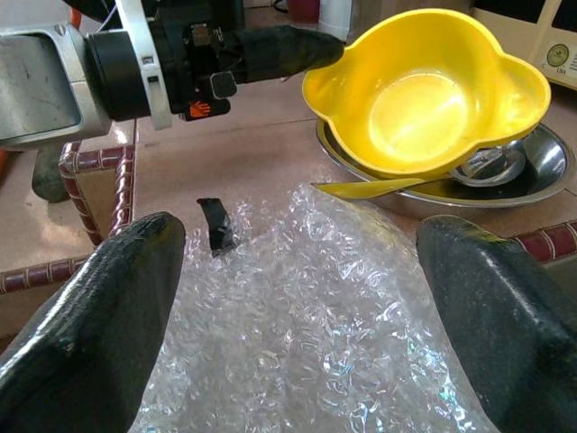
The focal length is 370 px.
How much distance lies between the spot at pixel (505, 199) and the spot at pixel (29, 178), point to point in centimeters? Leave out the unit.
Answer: 55.1
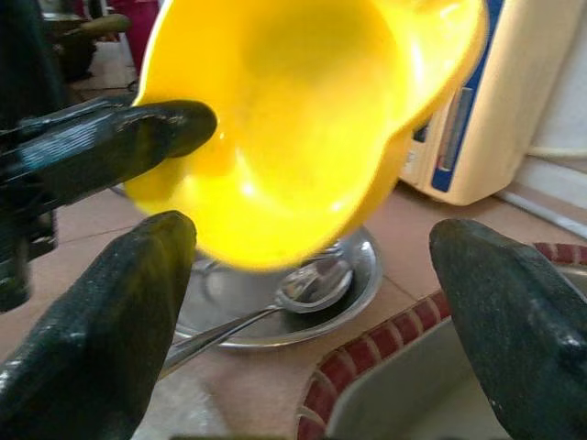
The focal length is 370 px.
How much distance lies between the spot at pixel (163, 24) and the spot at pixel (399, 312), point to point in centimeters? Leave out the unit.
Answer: 20.6
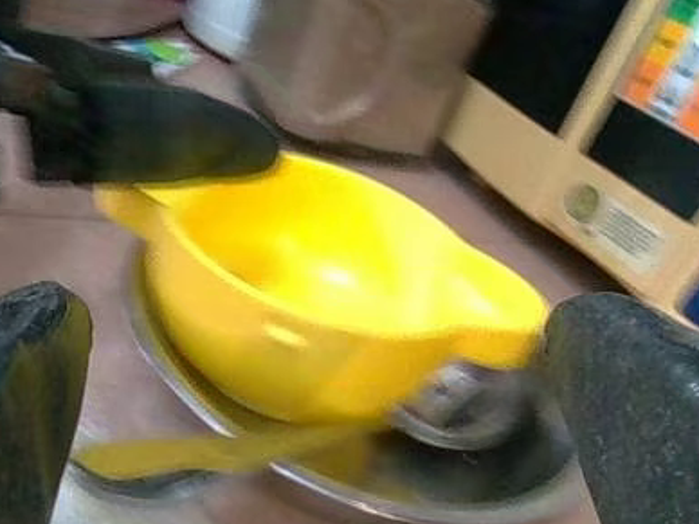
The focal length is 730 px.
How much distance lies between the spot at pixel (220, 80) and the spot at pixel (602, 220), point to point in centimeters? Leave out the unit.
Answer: 26.7
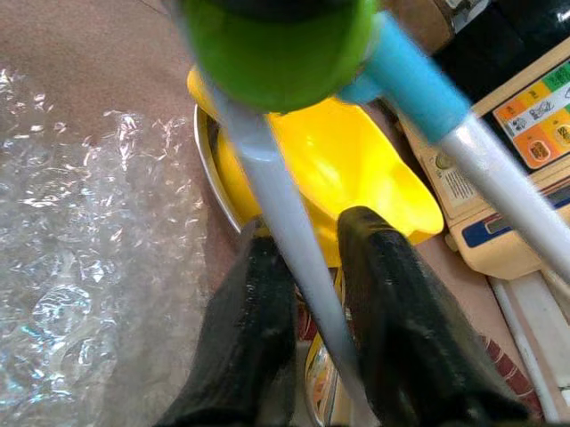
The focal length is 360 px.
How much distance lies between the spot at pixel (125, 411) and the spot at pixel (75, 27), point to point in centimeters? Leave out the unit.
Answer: 17.8
